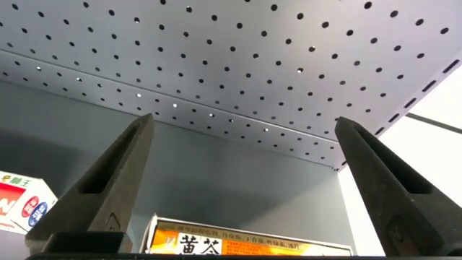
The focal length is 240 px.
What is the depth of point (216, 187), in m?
0.284
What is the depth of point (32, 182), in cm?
19.2
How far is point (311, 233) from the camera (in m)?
0.277
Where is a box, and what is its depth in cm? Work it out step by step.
Location: (27, 198)
Endpoints: (19, 233), (30, 177)
Span in pixels = √((30 − 19)² + (233 − 177)²) = 57 px
True span ≈ 4.9 cm
Distance from the camera = focal length × true span / span in pixels = 240 × 4.9 / 57 = 20.6 cm
